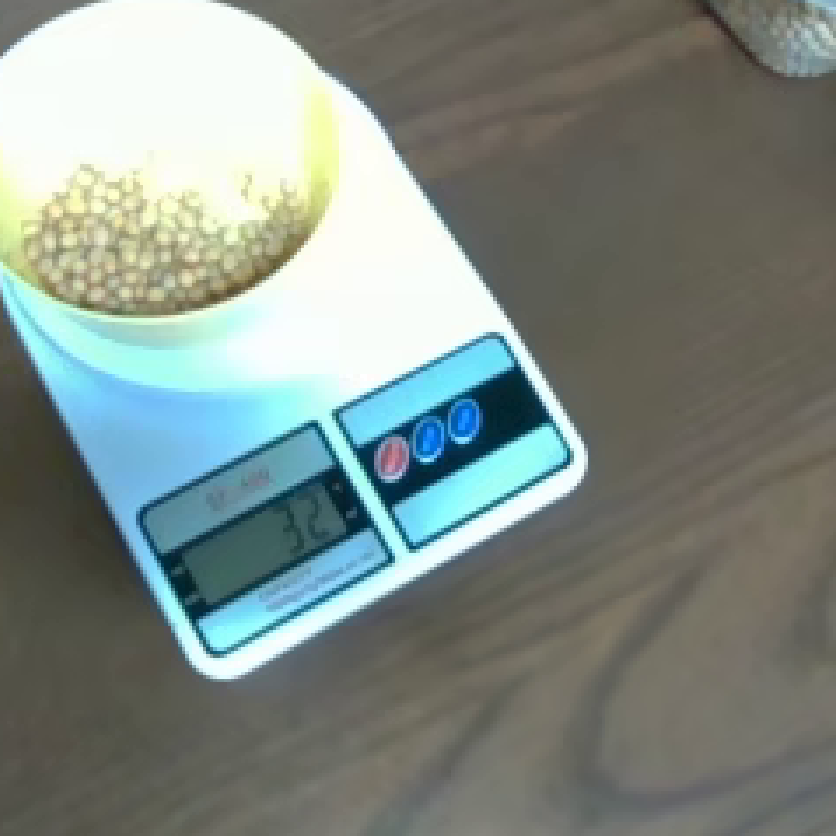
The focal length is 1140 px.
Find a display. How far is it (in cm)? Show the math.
Position in the image: (285, 529)
Edges: (192, 580), (335, 506)
Size in the image = sqrt((335 - 192)**2 + (580 - 506)**2) = 161 px
Actual size ~ 5.2 cm
Distance = focal length * actual size / size in the image = 1140 * 5.2 / 161 = 36.8 cm
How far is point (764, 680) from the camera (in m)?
0.390
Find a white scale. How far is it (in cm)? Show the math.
Position in the image: (316, 449)
Edges: (100, 485), (477, 277)
Size in the image = sqrt((477 - 100)**2 + (485 - 277)**2) = 431 px
Actual size ~ 14.9 cm
Distance = focal length * actual size / size in the image = 1140 * 14.9 / 431 = 39.4 cm
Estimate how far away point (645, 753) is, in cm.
37.7
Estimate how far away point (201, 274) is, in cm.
37.7
